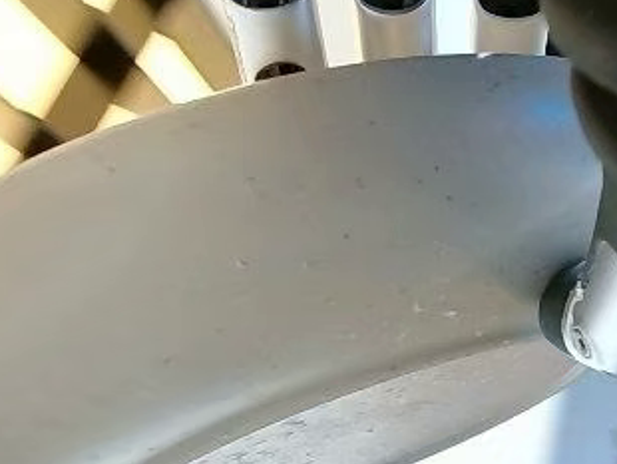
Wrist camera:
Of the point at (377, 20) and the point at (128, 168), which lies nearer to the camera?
The point at (128, 168)
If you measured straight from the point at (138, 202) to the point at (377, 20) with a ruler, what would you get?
0.080 meters
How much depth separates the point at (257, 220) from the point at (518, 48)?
0.044 meters
